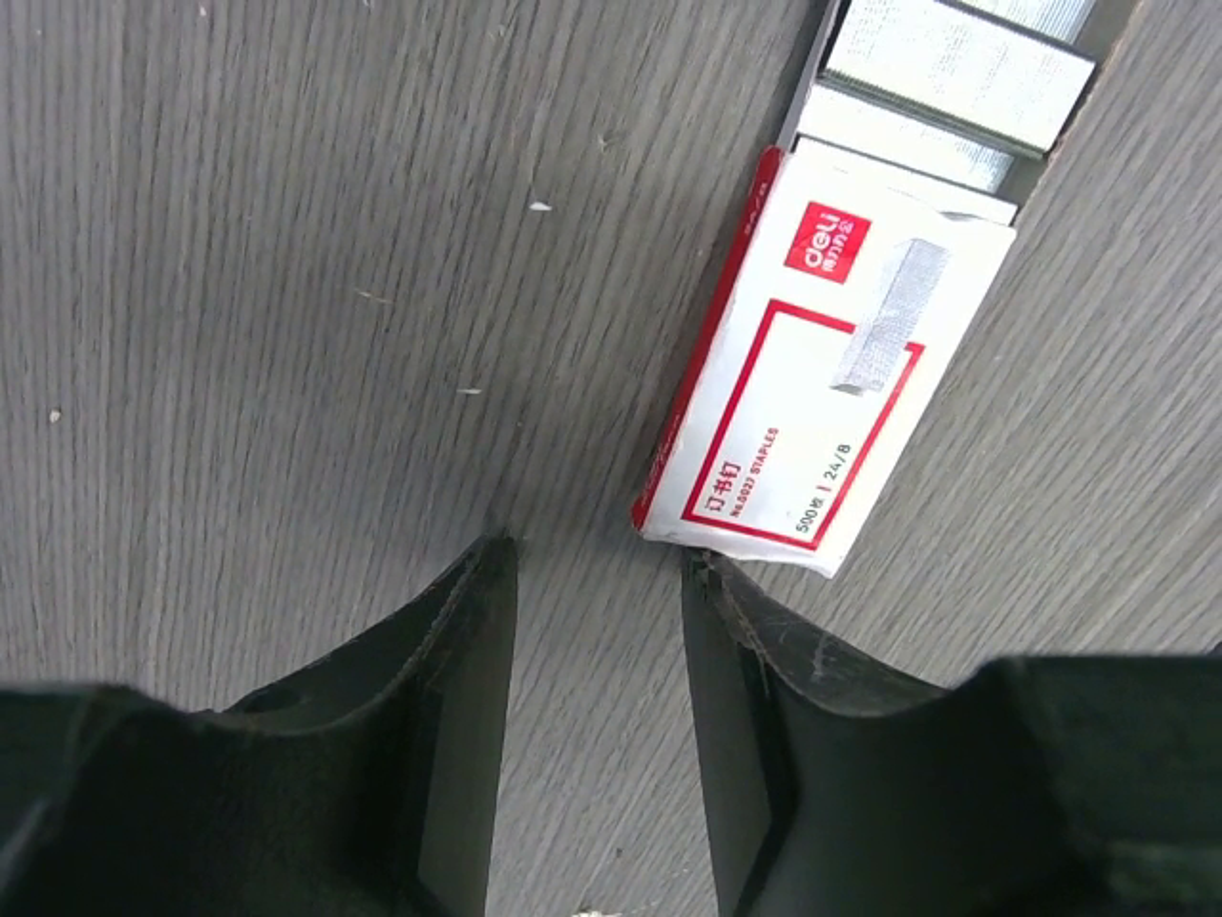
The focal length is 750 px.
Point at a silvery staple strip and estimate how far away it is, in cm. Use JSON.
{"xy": [919, 262], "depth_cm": 11.2}
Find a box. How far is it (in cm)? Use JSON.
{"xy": [854, 285], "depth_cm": 11.4}
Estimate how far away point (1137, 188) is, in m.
0.119
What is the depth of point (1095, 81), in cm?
10.9
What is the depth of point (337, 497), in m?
0.144
